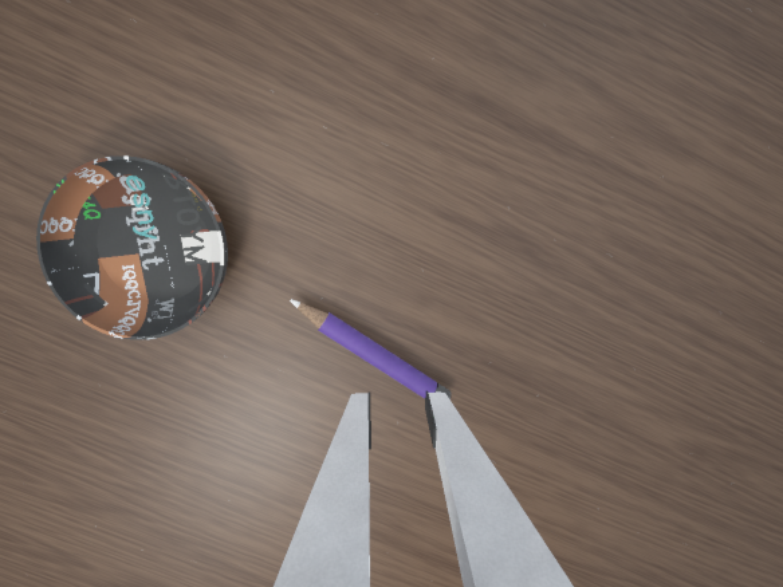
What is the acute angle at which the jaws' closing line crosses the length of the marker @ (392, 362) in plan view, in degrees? 35°
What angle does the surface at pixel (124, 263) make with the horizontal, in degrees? 0°
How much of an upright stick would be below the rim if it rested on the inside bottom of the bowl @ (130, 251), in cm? 3 cm
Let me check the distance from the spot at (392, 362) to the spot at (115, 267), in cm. 19 cm
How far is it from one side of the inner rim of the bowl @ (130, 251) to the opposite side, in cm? 11 cm
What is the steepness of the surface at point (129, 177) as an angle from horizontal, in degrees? 46°
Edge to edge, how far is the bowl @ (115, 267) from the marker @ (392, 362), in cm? 4 cm
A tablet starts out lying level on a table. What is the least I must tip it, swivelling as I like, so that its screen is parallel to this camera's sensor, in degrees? 13°
